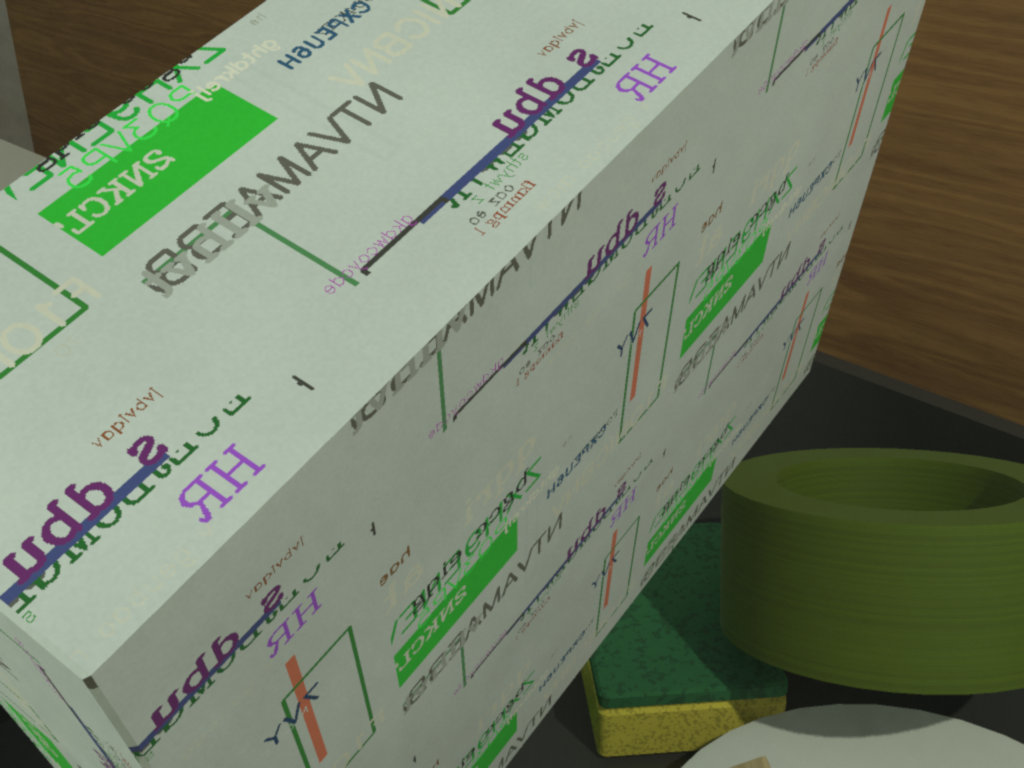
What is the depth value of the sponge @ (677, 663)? roughly 0.405 m
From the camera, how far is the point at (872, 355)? roughly 0.801 m
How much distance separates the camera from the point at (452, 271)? roughly 0.160 m
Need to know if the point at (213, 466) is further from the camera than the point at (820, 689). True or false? false
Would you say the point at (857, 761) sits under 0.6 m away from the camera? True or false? true
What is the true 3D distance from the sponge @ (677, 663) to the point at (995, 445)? roughly 0.144 m
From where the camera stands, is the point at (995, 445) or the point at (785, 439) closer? the point at (995, 445)
